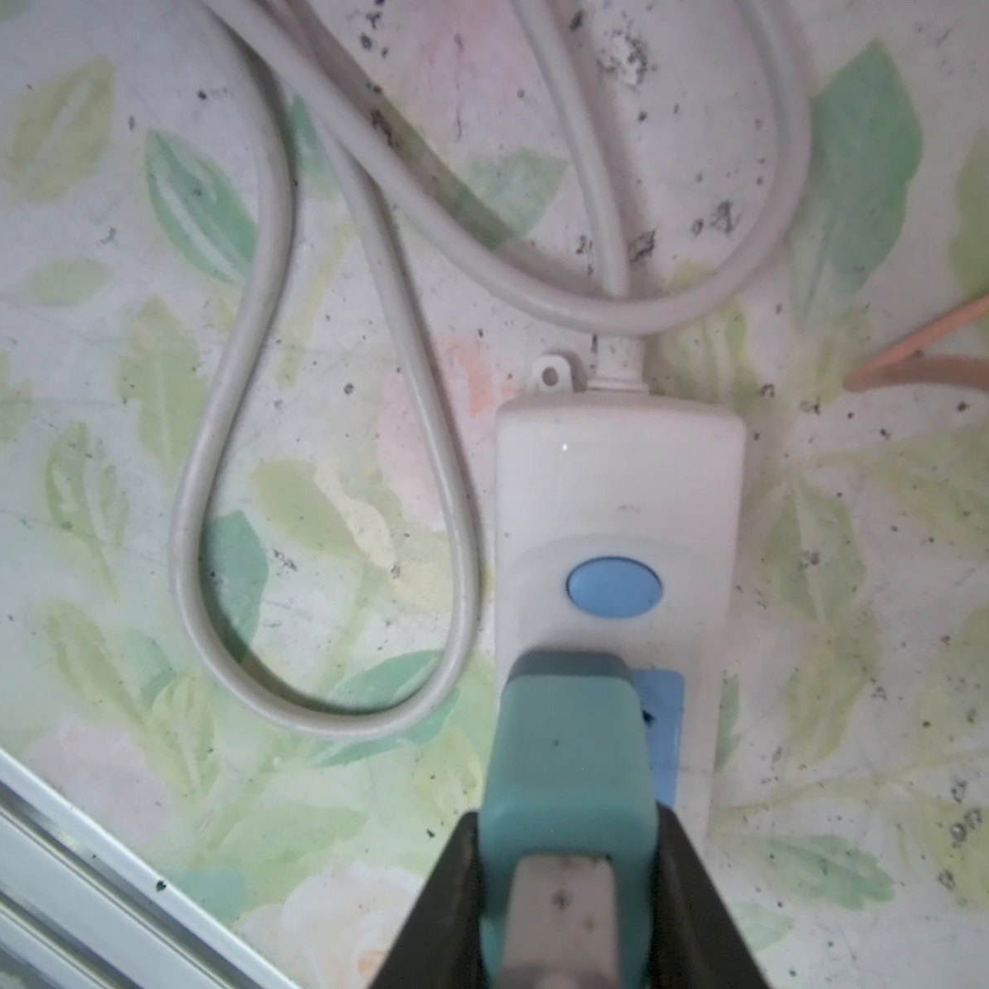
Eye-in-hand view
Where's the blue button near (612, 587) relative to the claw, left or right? right
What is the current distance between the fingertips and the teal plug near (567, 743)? 19mm
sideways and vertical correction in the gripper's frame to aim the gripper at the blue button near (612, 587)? right 11mm, then up 25mm
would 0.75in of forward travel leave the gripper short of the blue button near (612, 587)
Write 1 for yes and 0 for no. 1
